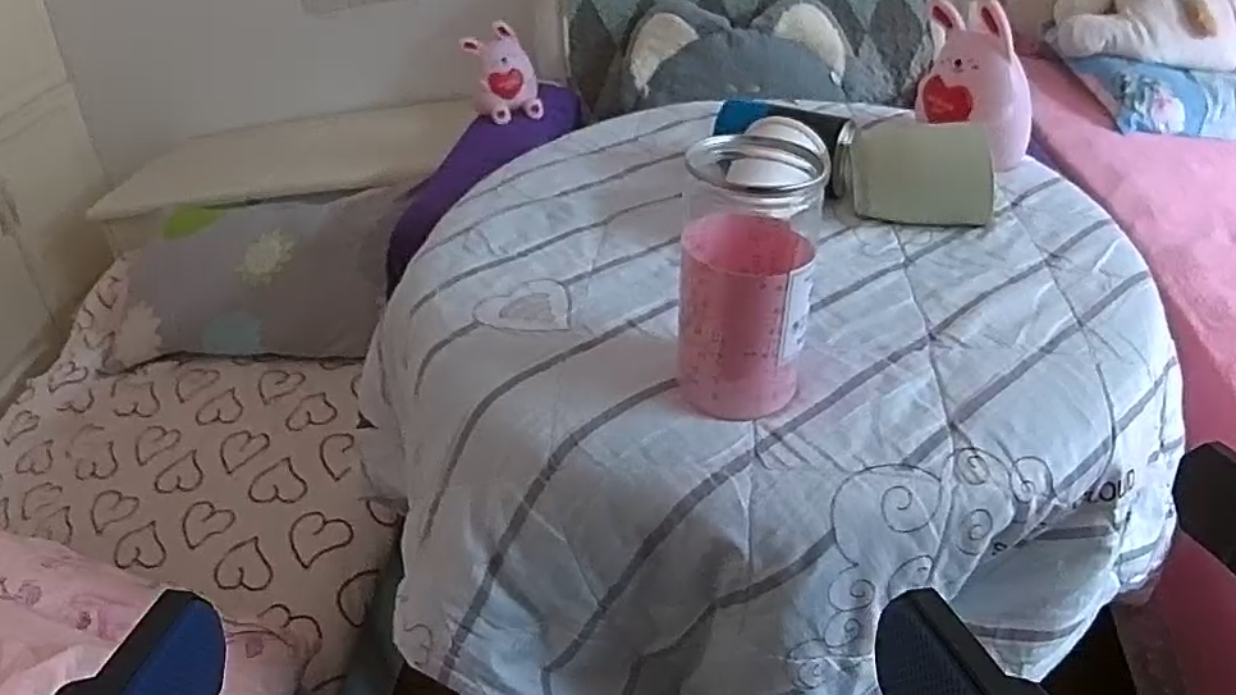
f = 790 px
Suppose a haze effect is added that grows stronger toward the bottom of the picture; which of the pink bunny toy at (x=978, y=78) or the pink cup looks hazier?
the pink cup
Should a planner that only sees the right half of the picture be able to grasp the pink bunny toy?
yes
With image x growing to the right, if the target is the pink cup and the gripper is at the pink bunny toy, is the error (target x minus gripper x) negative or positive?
negative
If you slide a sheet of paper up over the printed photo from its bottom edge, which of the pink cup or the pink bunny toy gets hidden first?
the pink cup
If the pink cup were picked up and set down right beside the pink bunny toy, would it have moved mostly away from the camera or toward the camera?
away from the camera
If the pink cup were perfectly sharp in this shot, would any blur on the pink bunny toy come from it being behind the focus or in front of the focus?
behind the focus
